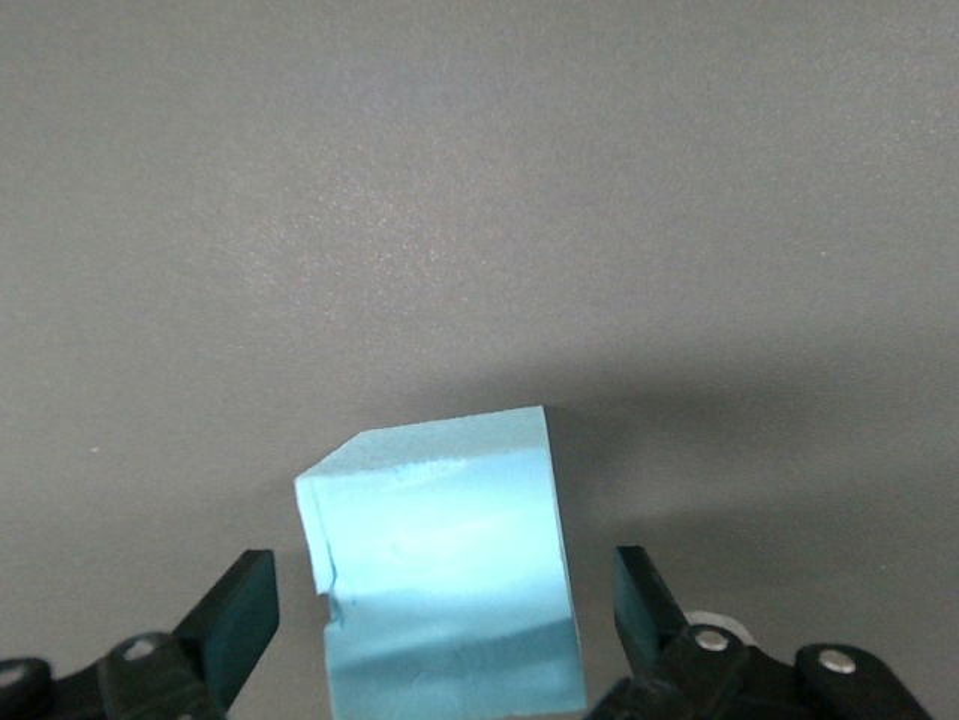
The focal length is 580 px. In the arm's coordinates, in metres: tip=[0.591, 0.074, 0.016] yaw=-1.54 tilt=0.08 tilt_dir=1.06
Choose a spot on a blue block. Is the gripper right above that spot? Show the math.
Blue block: at (430, 518)
Where the gripper would land: (447, 586)
Error right in the image ≈ 0.003 m
Error up in the image ≈ 0.032 m
Image right, in the arm's axes = (cos(yaw), sin(yaw)) = (cos(-1.54), sin(-1.54)) = (0.031, -1.000)
Image up, in the arm's axes = (-sin(yaw), cos(yaw)) = (1.000, 0.031)
Move = error right · image right + error up · image up = 0.003 · (0.031, -1.000) + 0.032 · (1.000, 0.031) = (0.032, -0.002) m
Target = tip + move = (0.591, 0.074) + (0.032, -0.002) = (0.623, 0.072) m
Length of the move = √(0.032² + (-0.002)²) = 0.032 m
Lined up (within 0.02 m)? 0.032 ≥ 0.02, so no
